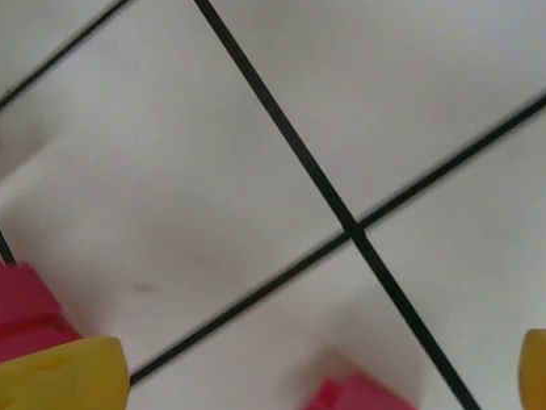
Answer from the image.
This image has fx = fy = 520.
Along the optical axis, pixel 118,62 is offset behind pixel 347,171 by 2 centimetres.
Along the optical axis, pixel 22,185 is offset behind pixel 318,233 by 3 centimetres.
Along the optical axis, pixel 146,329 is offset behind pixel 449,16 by 3 centimetres.
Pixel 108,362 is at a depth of 9 centimetres.
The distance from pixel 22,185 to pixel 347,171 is 11 centimetres.
